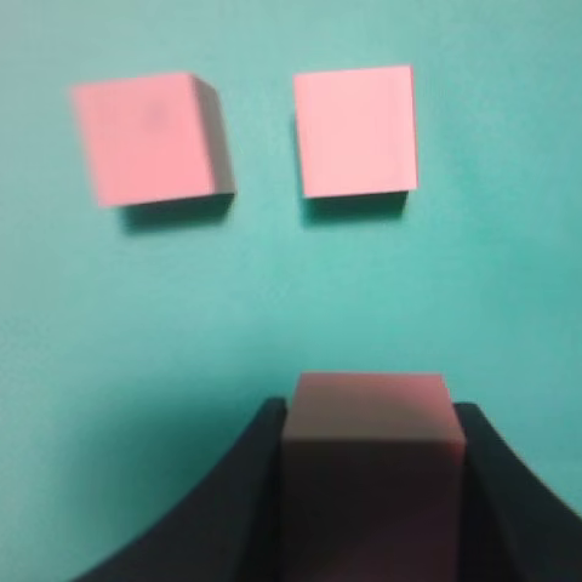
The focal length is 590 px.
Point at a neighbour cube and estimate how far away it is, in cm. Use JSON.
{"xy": [374, 441], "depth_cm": 9.9}
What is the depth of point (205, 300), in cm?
18.3
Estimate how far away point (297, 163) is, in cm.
17.5
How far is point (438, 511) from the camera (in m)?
0.101
